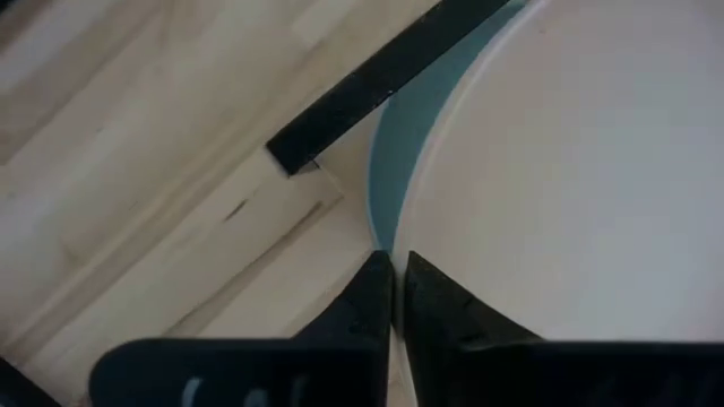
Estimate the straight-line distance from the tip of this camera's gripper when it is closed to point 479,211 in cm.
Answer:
3.6

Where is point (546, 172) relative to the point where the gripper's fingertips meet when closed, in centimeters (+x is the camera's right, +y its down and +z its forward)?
(5.3, -3.1, 1.7)

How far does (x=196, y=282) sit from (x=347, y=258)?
0.114 metres

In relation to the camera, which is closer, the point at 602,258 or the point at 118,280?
the point at 602,258

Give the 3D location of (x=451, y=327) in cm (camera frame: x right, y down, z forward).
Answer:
(1.5, 2.1, 6.3)

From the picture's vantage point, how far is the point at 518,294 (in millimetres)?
134

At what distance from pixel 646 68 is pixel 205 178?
0.259 meters

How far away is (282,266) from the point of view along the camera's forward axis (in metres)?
0.280

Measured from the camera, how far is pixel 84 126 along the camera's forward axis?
0.252 metres

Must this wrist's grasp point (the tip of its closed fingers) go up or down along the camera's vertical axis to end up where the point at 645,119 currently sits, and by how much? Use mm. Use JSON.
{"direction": "up", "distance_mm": 50}

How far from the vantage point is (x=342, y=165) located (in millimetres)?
280

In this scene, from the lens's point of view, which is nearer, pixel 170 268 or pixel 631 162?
pixel 631 162

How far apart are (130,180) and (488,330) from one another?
0.910 feet

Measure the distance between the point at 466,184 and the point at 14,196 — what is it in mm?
302

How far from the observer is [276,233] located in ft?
0.917

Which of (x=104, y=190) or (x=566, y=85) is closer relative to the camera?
(x=566, y=85)

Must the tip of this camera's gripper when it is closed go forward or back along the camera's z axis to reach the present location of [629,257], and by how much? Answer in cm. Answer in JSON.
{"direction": "forward", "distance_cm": 2.9}

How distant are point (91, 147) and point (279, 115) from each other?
133 mm

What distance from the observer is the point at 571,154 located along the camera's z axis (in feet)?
0.414

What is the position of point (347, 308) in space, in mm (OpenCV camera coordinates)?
(-3, 19, 70)

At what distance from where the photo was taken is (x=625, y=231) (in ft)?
0.446

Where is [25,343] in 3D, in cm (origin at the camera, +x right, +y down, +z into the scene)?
(-23.8, 9.6, 25.5)

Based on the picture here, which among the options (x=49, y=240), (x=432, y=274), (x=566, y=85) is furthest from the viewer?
(x=49, y=240)

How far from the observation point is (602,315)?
0.463 ft

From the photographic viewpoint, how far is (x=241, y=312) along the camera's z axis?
27.7cm

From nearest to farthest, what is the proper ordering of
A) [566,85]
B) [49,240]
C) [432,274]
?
1. [432,274]
2. [566,85]
3. [49,240]

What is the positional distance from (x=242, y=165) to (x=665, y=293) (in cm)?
25.4
